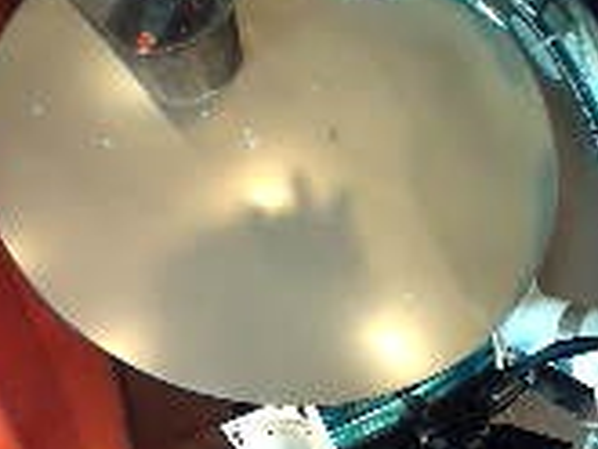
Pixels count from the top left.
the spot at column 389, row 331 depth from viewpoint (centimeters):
29.3
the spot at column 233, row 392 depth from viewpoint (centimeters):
25.5
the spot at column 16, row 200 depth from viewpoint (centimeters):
23.0
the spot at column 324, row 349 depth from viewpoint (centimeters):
27.8
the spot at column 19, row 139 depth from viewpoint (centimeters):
24.0
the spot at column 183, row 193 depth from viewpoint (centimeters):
26.9
